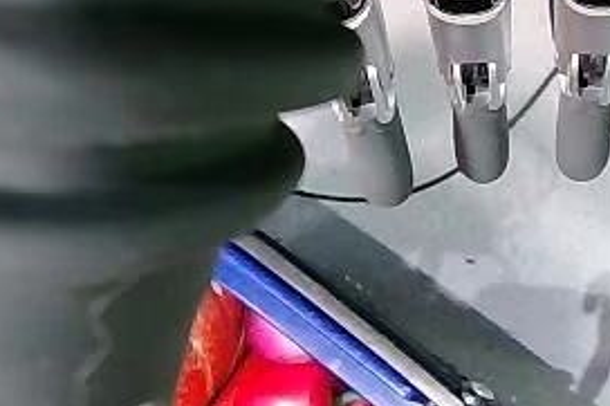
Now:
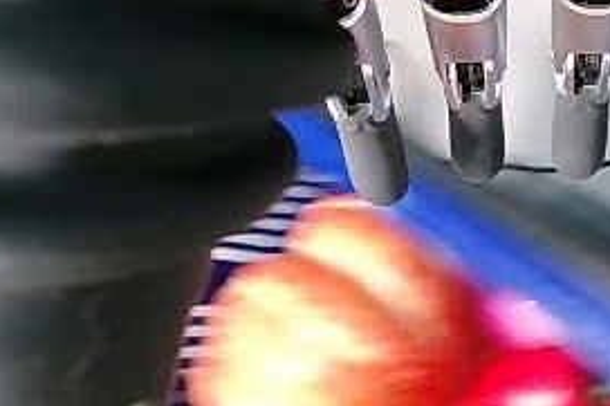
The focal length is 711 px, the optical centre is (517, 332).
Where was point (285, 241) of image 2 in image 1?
hidden
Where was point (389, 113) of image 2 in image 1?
on the gripper
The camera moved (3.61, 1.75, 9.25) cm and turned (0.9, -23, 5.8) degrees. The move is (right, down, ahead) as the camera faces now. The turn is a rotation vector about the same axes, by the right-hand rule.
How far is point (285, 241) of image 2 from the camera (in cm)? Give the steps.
Same point in image 1: hidden, so can't triangulate
Depth: about 40.6 cm
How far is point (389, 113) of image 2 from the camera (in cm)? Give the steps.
Same point in image 1: it moves with the camera, so can't triangulate
Depth: about 17.2 cm
